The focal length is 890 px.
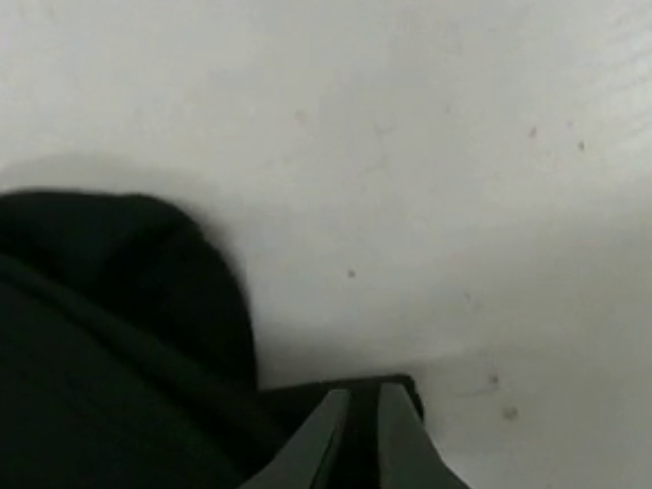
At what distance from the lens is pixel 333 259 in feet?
0.69

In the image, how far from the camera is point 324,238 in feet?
0.69

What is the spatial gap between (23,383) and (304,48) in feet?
0.40

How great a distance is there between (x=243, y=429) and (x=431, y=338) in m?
0.05

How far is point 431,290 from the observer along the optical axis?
20.0 centimetres

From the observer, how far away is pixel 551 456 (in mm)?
189

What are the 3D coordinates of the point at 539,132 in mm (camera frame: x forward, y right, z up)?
(183, 44, 23)

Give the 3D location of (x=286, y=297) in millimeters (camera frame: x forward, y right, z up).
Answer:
(219, -9, -13)

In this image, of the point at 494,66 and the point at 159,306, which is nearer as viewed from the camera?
the point at 494,66

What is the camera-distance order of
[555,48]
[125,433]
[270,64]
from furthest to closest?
[125,433] → [270,64] → [555,48]

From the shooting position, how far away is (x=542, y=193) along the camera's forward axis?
0.605 ft

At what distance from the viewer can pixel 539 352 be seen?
0.618ft

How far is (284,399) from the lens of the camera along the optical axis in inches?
8.62

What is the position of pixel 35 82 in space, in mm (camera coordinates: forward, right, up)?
(252, -79, 44)

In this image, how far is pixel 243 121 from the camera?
0.22m

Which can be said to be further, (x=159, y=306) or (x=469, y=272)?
(x=159, y=306)

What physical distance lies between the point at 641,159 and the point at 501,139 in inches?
1.16

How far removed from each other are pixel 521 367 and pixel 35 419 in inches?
5.46

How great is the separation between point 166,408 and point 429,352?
0.229 ft

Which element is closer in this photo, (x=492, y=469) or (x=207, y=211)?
(x=492, y=469)

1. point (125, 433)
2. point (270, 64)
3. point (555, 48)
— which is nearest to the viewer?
point (555, 48)

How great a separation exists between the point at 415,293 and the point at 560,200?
0.130 ft

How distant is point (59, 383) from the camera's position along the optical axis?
0.801 ft
